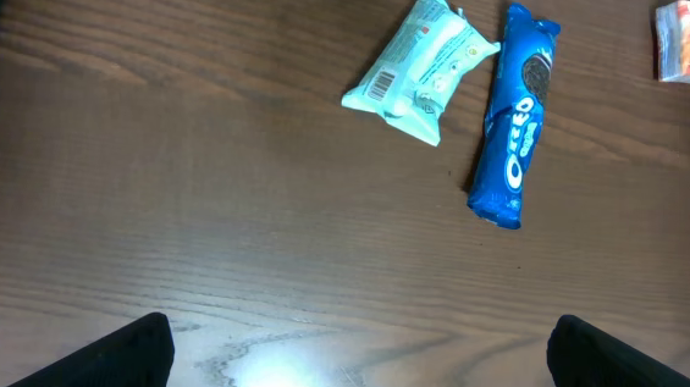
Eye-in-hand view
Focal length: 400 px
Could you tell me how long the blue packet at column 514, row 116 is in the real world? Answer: 178 mm
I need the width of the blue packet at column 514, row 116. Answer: 44 mm
